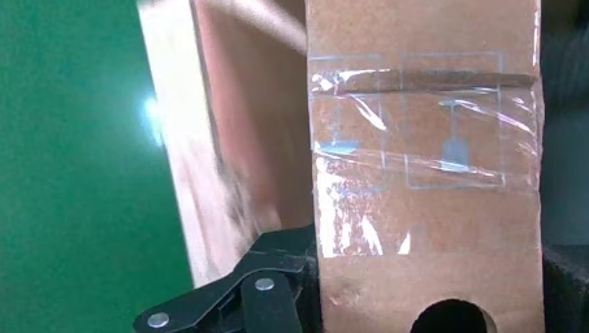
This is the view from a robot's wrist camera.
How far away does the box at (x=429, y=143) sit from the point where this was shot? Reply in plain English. Its depth is about 13.1 cm.
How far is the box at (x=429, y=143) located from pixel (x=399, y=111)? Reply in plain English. Around 1.0 cm.
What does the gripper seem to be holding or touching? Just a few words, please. A brown cardboard box with clear tape
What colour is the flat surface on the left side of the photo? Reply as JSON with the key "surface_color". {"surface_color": "green"}
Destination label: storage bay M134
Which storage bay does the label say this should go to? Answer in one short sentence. It should go to storage bay M134.
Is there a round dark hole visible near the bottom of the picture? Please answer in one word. Yes
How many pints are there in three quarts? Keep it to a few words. Six pints
